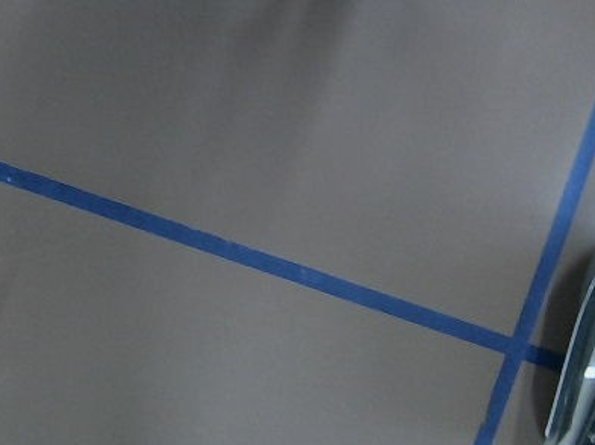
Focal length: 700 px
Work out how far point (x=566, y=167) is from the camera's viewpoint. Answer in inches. 15.6 in.
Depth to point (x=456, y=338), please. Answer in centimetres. The camera is 39.0 cm from point (x=456, y=338).
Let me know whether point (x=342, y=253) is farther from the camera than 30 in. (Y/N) N
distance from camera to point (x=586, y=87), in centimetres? Somewhere near 39.7 cm.
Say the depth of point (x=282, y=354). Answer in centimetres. Depth: 37.6 cm.
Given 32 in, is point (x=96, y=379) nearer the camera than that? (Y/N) Y
